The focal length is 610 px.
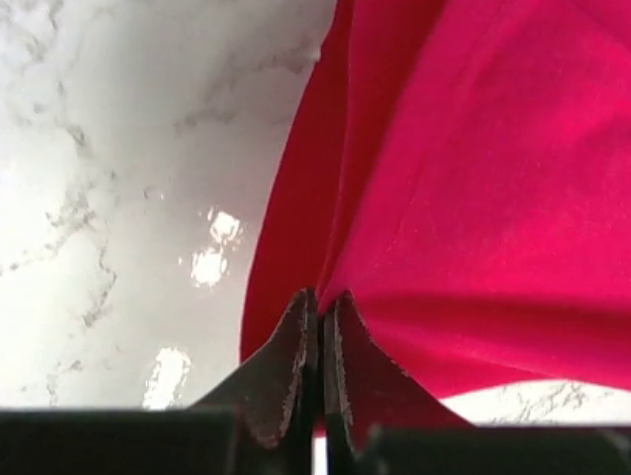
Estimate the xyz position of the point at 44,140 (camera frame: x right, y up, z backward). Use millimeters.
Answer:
(-71, 25, -159)

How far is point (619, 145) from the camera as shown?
0.231 m

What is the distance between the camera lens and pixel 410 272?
23.6cm

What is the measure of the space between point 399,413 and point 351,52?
0.121 m

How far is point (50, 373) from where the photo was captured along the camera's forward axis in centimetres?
19.7

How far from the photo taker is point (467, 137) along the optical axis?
216mm

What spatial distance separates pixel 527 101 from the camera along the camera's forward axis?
0.214m

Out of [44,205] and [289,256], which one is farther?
[289,256]

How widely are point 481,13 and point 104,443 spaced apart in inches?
7.51

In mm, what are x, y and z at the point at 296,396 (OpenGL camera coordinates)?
(-3, -22, -84)

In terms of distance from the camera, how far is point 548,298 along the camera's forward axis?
26.1cm

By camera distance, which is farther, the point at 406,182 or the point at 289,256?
the point at 406,182

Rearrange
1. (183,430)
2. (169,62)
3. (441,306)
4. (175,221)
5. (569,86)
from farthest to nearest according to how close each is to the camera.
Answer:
(441,306), (569,86), (175,221), (169,62), (183,430)

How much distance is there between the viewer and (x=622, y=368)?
28.7 cm

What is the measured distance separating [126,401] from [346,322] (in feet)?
0.414

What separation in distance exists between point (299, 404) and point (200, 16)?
111mm

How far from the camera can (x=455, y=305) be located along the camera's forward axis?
0.246 m

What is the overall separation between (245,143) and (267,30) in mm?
33

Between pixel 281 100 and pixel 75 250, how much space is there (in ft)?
0.243

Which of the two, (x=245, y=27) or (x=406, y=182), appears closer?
(x=245, y=27)

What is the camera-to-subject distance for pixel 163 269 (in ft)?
0.623

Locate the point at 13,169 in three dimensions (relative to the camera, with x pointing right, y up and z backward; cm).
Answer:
(-8.0, 1.8, -16.1)

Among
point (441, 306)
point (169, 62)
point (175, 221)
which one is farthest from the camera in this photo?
point (441, 306)
